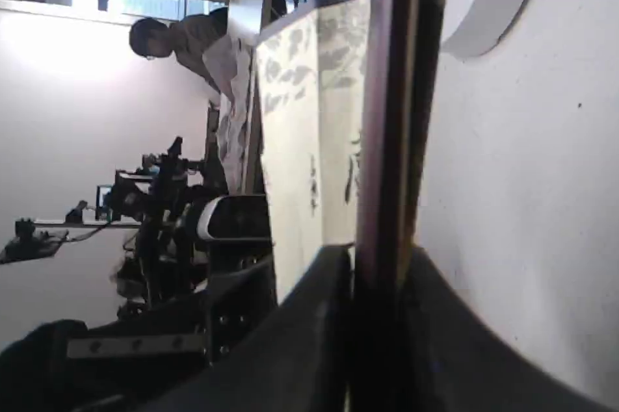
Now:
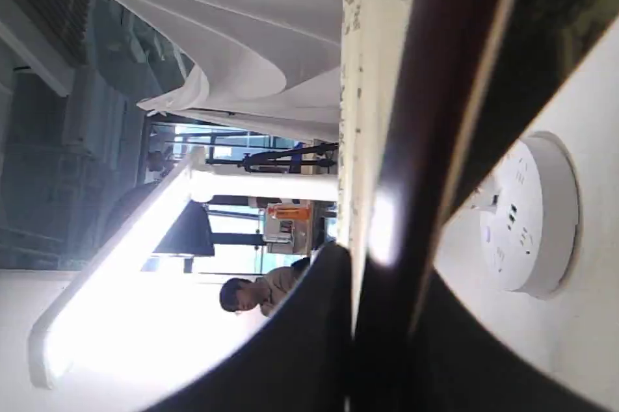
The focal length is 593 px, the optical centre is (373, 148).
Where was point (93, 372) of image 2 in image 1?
out of view
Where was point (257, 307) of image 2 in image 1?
[172, 56]
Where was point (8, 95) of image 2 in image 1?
out of view
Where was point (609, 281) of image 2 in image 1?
[580, 37]
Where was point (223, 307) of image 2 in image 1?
[134, 50]
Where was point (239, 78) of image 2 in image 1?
out of view
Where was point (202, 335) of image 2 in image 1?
[114, 77]
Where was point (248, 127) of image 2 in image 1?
out of view
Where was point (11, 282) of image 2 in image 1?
out of view
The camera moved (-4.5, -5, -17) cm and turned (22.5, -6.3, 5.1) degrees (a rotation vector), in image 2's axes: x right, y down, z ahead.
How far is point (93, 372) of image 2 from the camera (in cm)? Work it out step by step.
In image 1: out of view, so can't triangulate
Estimated depth ≈ 364.5 cm
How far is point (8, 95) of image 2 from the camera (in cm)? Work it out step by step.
In image 1: out of view, so can't triangulate
Estimated depth ≈ 447.8 cm
